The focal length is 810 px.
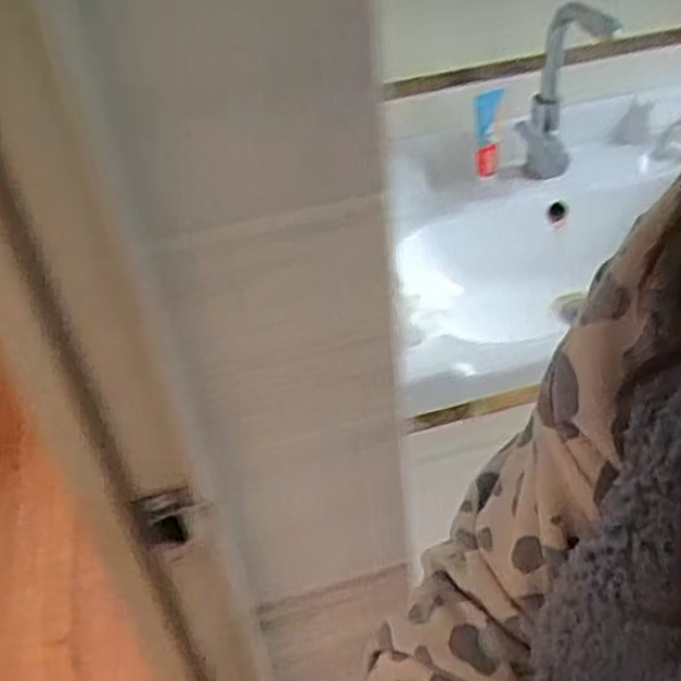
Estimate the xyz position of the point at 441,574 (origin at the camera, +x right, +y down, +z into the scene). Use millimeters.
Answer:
(47, 108, 376)

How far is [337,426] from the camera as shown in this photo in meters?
0.49

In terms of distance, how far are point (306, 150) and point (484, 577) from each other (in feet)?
0.88

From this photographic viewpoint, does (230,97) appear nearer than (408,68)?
Yes

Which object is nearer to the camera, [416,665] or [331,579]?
[416,665]

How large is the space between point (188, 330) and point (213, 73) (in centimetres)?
12.9

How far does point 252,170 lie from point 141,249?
12.8 cm

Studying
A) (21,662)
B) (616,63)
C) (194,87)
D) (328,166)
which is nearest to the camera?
(194,87)

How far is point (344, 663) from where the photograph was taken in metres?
0.66

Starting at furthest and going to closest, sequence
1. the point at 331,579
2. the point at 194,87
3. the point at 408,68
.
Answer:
the point at 408,68 > the point at 331,579 > the point at 194,87

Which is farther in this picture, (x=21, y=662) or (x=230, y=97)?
(x=21, y=662)

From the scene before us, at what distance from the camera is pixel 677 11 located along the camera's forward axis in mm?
1243

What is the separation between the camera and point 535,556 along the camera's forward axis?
0.33 metres

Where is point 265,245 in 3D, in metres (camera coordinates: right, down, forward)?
(-0.037, -0.047, 0.401)

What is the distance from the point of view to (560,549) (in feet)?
1.01

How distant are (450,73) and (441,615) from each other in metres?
0.91

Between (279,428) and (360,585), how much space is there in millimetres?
182

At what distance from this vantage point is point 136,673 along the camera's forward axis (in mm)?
1405

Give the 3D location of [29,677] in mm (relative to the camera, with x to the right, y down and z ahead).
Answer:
(-563, 610, 1495)

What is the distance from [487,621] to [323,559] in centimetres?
22.5

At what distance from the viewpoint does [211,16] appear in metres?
0.30

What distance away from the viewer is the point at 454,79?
3.768ft

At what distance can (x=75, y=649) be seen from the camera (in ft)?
4.84
